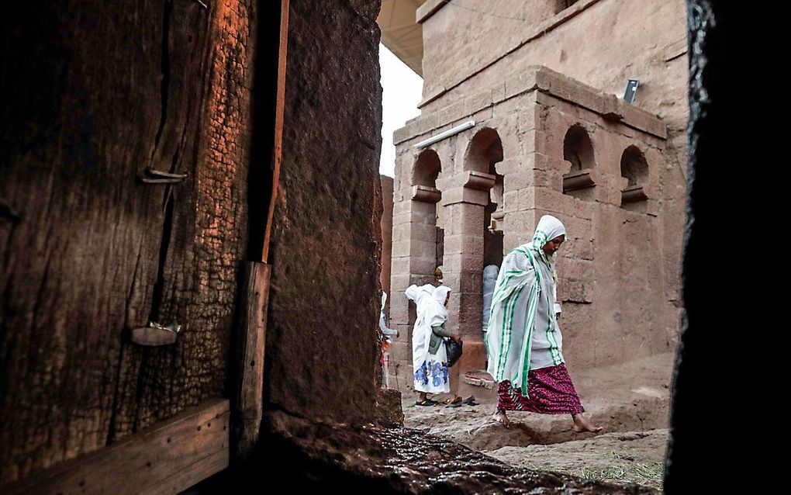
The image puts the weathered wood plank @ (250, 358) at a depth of 2.06 m.
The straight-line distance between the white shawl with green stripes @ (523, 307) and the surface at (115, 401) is 3.31 m.
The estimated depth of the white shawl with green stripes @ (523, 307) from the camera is 4.59 m.
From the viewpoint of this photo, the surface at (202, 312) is 1.98 m away.
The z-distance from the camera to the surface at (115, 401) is 1.77 m.
